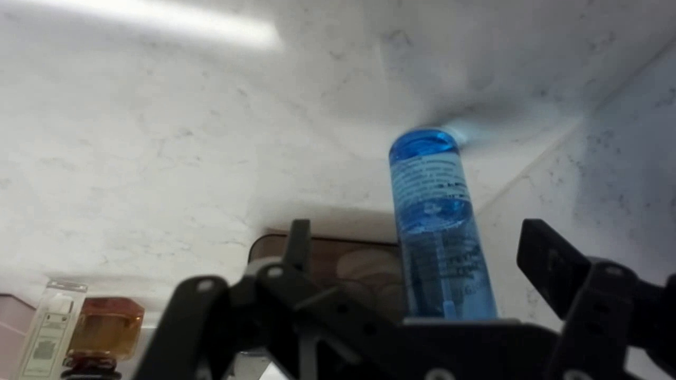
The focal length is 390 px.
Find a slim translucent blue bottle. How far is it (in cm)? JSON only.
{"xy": [449, 292], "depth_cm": 14.0}
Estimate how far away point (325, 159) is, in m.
0.182
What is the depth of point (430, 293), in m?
0.143
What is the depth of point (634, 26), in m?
0.128
